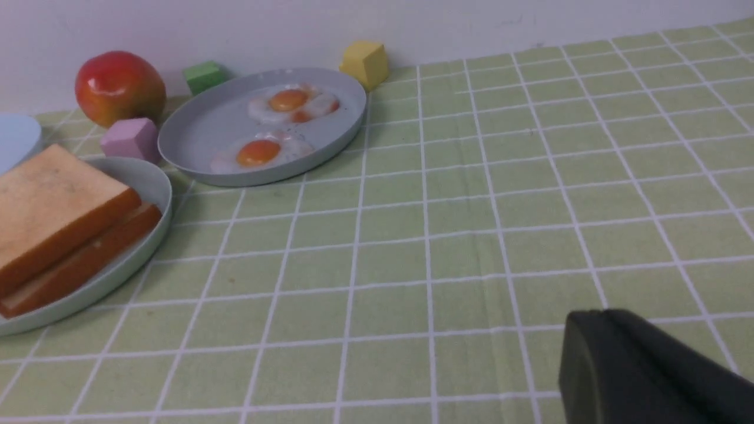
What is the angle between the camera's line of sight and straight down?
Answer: about 51°
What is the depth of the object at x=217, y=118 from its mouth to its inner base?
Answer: about 16 mm
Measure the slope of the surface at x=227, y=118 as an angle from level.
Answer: about 2°
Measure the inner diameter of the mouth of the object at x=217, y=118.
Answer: about 177 mm
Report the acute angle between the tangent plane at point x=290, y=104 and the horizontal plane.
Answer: about 5°
